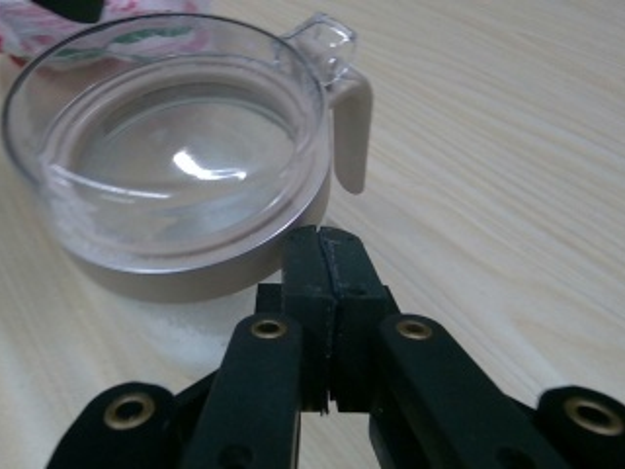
front-most of pixel (409, 155), pixel (606, 294) = pixel (606, 294)
pixel (219, 333) distance from lens (m) = 0.179
additional distance pixel (602, 42) beyond pixel (454, 237) (m) = 0.092
pixel (20, 188) distance from lens (m) = 0.222
pixel (327, 270) distance from lens (m) = 0.086
